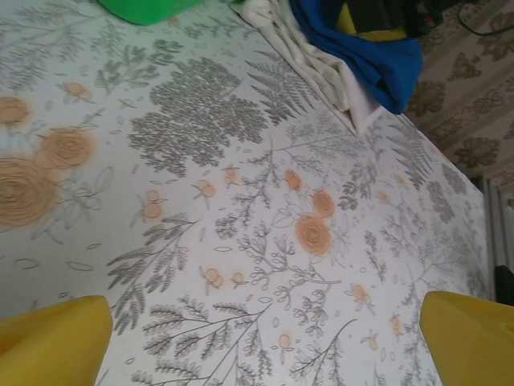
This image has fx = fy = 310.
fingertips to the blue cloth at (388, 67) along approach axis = 0.296m.
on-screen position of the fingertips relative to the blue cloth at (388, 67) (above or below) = Below.
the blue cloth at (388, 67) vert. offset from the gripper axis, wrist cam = Up: 0.047m.
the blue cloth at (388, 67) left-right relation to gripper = Right.
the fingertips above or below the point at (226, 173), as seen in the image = Below.
